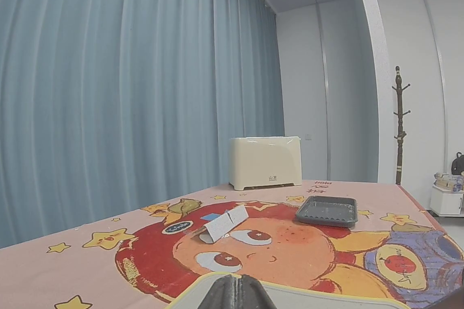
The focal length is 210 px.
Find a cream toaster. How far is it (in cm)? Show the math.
Pixel: (261, 160)
Endpoints: (229, 164), (301, 160)
Span in the image = √((301 − 229)² + (164 − 160)²) = 72 px
Actual span ≈ 23.4 cm
Depth = focal length × actual span / span in the image = 210 × 23.4 / 72 = 68.2 cm
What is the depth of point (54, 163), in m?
0.682
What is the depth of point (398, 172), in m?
1.945
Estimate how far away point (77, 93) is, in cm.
72.2
